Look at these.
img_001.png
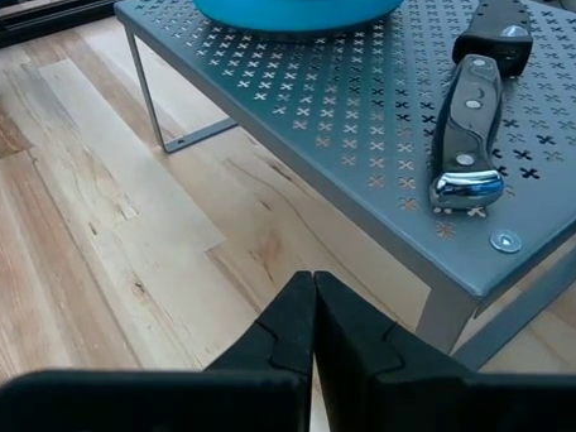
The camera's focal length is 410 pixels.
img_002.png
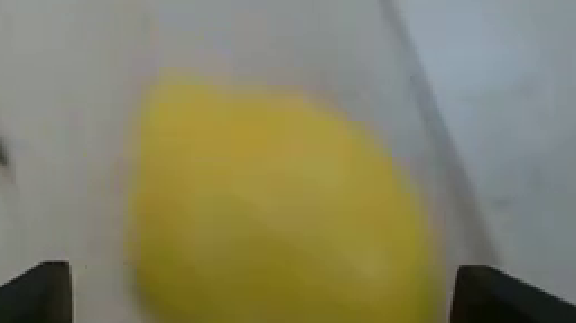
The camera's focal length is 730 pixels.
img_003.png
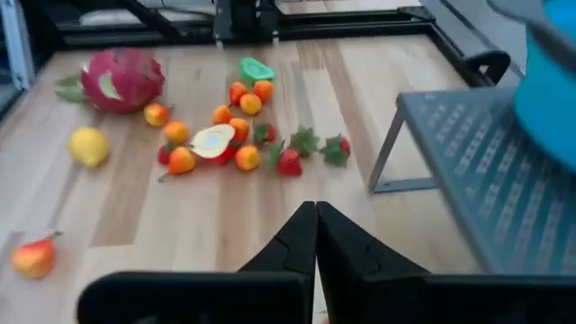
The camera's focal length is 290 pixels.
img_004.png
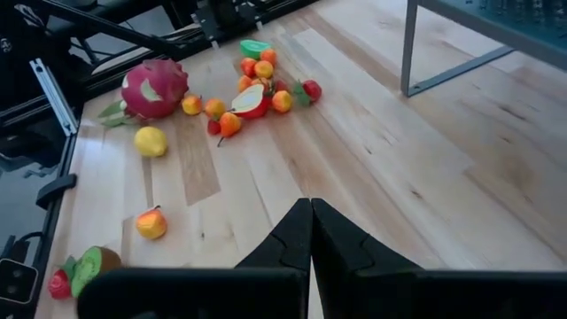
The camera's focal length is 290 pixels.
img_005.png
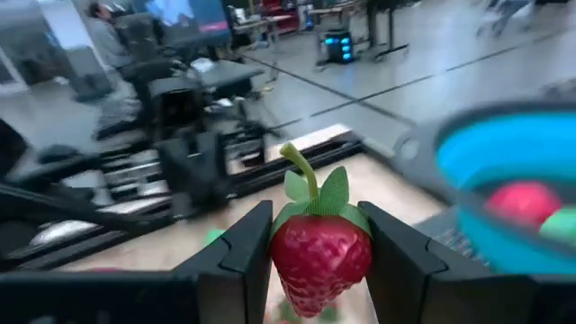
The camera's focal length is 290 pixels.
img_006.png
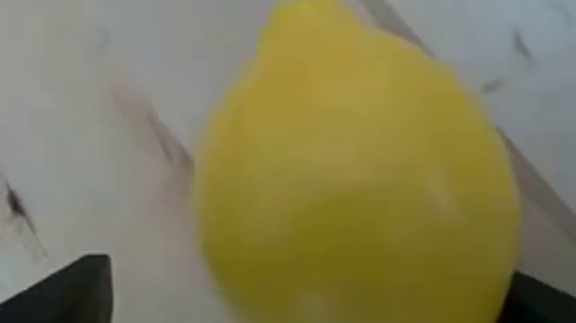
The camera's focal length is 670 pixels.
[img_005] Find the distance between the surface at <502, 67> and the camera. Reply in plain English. It's about 132.4 inches away.
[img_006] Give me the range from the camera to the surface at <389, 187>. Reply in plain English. Close to 3.3 inches.
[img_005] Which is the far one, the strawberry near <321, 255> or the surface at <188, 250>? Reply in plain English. That would be the surface at <188, 250>.
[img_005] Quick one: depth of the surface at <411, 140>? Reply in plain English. About 9.9 inches from the camera.
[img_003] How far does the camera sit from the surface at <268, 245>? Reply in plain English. That's 2.7 inches.
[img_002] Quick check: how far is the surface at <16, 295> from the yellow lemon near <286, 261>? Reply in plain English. They're about 1.7 inches apart.
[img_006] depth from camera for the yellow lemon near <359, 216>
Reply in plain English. Its depth is about 3.3 inches.
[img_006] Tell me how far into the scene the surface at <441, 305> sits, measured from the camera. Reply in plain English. The depth is 3.4 inches.
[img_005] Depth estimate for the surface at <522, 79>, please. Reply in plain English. Roughly 117.4 inches from the viewpoint.
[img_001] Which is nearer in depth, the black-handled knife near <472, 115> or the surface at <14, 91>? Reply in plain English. The black-handled knife near <472, 115> sits closer.
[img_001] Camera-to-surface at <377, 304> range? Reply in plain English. The surface at <377, 304> sits about 10.8 inches away.
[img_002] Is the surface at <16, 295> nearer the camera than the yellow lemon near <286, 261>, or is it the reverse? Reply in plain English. The surface at <16, 295>, I think.
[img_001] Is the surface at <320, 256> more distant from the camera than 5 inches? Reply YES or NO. YES
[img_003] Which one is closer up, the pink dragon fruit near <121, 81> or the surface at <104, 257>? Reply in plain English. I'd say the surface at <104, 257>.
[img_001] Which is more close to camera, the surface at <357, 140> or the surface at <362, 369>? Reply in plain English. the surface at <362, 369>
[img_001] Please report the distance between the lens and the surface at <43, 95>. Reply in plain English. Depth: 19.1 inches.
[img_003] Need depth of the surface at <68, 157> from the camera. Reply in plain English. I'd say 15.1 inches.
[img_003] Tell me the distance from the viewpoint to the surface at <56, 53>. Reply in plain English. Estimated at 21.4 inches.
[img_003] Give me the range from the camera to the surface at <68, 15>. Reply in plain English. 22.6 inches.
